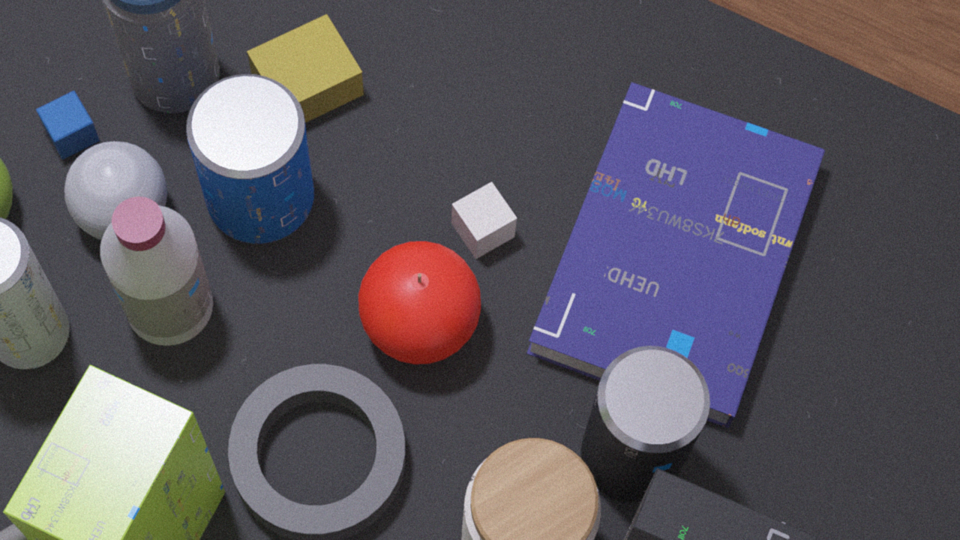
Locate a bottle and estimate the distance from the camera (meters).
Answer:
(157,271), 1.024 meters

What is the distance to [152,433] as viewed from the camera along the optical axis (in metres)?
0.923

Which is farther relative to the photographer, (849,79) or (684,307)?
(849,79)

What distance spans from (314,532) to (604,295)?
0.244m

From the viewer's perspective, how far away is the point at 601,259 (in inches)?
44.33

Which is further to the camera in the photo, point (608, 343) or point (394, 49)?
point (394, 49)

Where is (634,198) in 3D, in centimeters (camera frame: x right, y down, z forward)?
(10.4, -4.8, 114.4)

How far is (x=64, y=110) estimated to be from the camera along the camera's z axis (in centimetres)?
115.2

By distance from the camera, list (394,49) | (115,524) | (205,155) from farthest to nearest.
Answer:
(394,49), (205,155), (115,524)

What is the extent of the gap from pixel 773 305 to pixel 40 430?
0.492 meters

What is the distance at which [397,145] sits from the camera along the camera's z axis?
3.878ft

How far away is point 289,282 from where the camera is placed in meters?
1.140

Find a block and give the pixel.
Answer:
(310, 67)

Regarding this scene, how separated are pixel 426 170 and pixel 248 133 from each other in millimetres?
159

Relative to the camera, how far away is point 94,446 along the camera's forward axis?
919 mm

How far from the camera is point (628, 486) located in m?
1.050

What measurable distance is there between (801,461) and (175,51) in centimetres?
48.9

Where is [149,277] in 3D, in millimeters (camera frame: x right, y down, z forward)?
(-200, 5, 1025)

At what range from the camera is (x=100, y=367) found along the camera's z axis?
1112 millimetres
